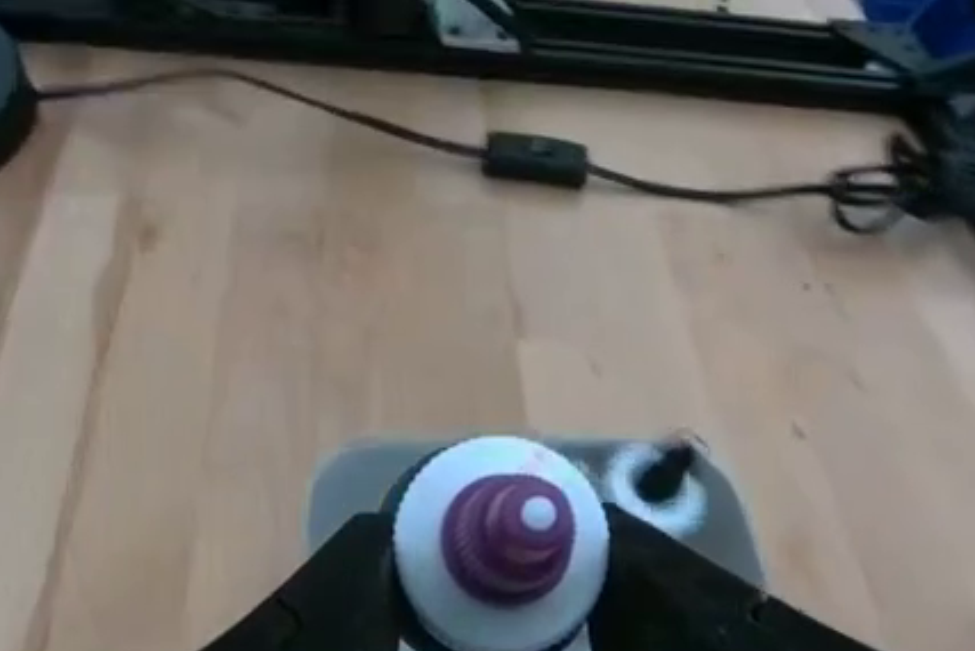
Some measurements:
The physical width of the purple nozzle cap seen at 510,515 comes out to 1.5 cm.
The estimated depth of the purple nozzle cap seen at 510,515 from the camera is 8.1 cm.
